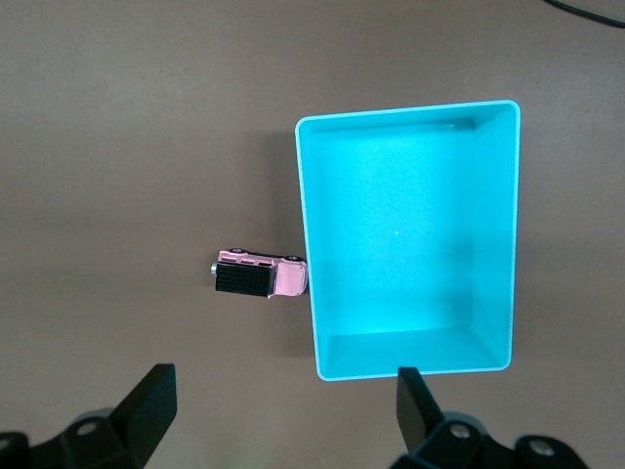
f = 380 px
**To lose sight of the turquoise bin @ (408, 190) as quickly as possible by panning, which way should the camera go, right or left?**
left

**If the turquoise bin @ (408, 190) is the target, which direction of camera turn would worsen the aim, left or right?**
left

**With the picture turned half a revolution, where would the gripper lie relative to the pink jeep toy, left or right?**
left

